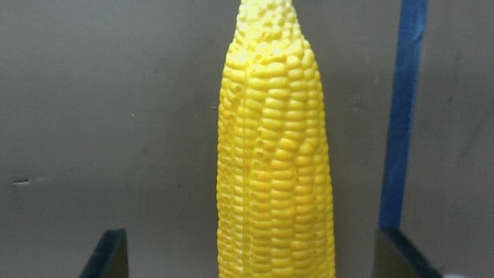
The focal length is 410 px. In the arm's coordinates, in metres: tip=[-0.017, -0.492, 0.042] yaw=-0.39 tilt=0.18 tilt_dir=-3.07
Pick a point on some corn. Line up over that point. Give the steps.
Corn: pixel (275, 191)
Where the gripper would land: (247, 237)
Gap right in the image ≈ 0.011 m
Gap up in the image ≈ 0.021 m
Image right, in the arm's axes = (cos(yaw), sin(yaw)) = (cos(-0.39), sin(-0.39)) = (0.925, -0.380)
Image up, in the arm's axes = (-sin(yaw), cos(yaw)) = (0.380, 0.925)
Move = gap right × image right + gap up × image up = 0.011 × (0.925, -0.380) + 0.021 × (0.380, 0.925) = (0.018, 0.015) m
New position = tip + move = (-0.017, -0.492) + (0.018, 0.015) = (0.001, -0.477) m
Length of the move = √(0.018² + 0.015²) = 0.023 m
Lined up before moving (within 0.02 m)? 0.023 ≥ 0.02, so no
